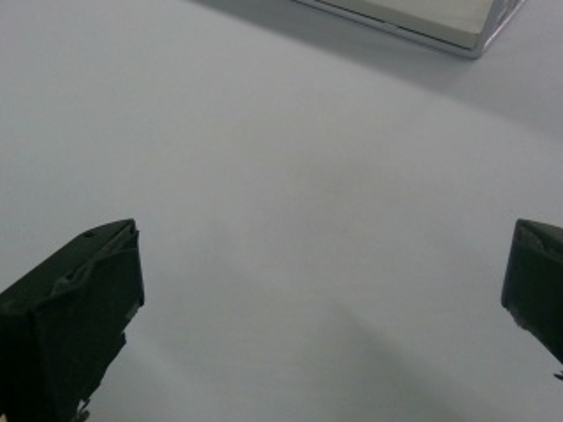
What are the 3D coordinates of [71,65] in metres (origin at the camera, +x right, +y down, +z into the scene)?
(-0.141, -0.097, 0.257)

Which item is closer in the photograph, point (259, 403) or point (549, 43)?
point (259, 403)

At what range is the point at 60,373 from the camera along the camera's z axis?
0.063 metres

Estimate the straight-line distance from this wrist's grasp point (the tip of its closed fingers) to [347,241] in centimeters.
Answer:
5.6

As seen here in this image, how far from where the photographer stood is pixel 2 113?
0.232 meters

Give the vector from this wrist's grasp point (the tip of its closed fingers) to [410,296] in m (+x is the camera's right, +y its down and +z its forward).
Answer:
(0.040, 0.027, 0.037)

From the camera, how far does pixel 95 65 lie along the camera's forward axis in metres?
0.255

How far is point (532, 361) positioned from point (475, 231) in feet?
0.179

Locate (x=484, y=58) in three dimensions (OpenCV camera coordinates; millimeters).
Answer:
(125, -94, 232)

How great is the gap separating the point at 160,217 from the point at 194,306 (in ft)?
0.161

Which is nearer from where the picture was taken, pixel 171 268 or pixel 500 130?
pixel 171 268

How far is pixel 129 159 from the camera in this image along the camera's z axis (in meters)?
0.203

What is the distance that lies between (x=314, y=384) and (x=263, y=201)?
0.083m

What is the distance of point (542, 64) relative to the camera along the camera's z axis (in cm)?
22.5

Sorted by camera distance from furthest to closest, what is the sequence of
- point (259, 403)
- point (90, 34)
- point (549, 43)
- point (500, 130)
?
point (90, 34) > point (549, 43) > point (500, 130) > point (259, 403)

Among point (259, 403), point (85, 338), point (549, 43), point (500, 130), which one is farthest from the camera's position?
point (549, 43)

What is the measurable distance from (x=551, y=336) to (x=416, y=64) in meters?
0.197

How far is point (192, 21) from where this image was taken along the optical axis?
28.0 centimetres

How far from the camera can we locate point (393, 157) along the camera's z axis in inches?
7.53

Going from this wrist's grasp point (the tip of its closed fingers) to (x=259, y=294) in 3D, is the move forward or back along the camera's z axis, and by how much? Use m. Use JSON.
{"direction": "forward", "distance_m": 0.042}

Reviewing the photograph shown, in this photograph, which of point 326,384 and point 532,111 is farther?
point 532,111

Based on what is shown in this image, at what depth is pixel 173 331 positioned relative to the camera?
0.487ft

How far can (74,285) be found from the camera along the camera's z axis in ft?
0.217

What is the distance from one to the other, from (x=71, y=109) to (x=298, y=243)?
165 mm

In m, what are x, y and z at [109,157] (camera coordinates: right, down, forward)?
(-0.091, -0.029, 0.204)

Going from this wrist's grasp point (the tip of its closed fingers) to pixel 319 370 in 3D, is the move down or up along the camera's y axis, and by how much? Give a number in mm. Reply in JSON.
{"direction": "down", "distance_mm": 50}

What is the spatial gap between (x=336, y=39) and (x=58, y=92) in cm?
18.2
